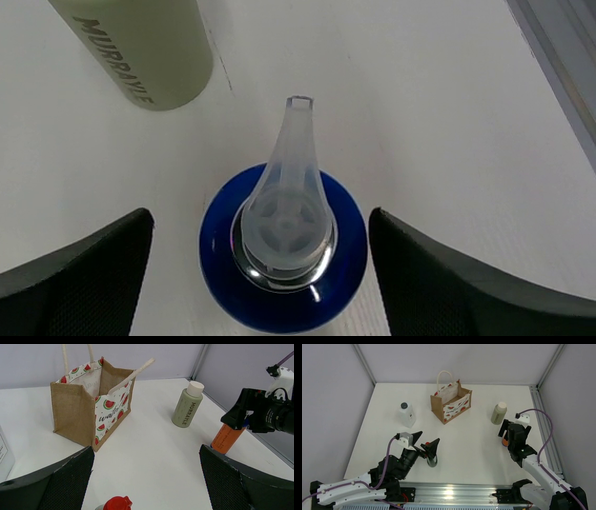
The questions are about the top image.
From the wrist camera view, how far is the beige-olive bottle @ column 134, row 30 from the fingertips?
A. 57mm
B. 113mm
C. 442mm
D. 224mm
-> B.
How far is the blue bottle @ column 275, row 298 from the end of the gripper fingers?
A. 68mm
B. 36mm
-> B.
